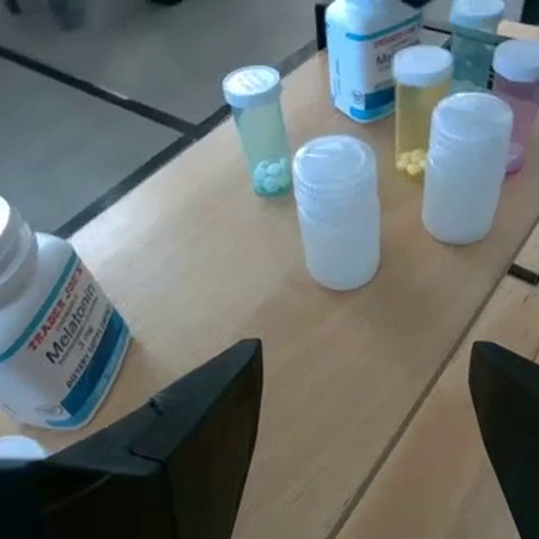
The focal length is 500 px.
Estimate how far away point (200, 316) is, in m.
0.217
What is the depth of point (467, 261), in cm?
22.4
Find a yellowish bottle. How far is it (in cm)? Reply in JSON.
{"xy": [422, 61], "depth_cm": 21.0}
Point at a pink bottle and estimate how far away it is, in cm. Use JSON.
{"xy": [522, 55], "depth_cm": 22.2}
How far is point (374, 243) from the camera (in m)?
0.207
